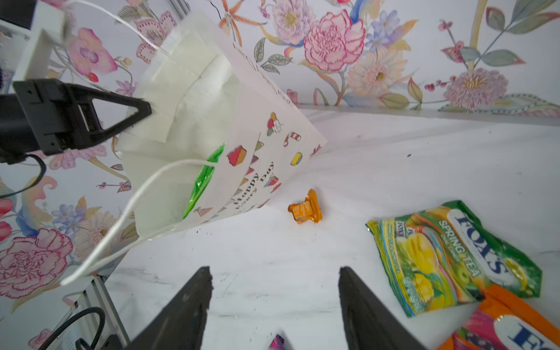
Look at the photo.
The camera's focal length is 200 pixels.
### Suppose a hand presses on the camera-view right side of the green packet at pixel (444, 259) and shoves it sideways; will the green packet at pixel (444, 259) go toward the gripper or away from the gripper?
toward the gripper

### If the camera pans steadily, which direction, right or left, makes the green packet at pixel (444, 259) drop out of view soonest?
left

